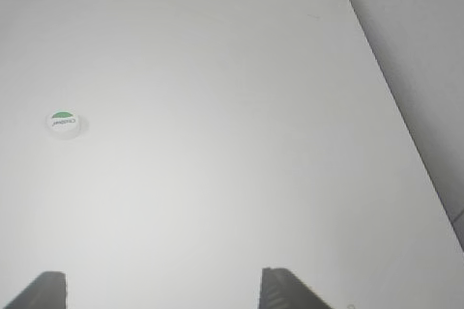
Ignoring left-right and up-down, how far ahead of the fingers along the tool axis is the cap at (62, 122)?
~39.1 centimeters.
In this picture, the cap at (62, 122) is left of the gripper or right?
Left.
